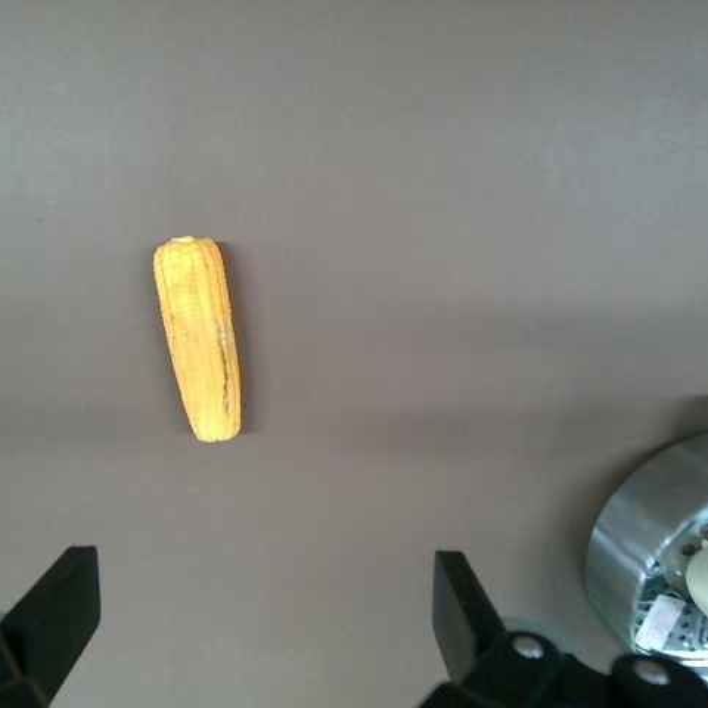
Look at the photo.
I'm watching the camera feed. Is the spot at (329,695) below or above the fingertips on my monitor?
below
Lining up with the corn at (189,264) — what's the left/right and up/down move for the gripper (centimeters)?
left: 7.0, then up: 9.6
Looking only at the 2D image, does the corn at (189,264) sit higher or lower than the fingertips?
higher
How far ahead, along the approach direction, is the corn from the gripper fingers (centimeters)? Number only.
24.5
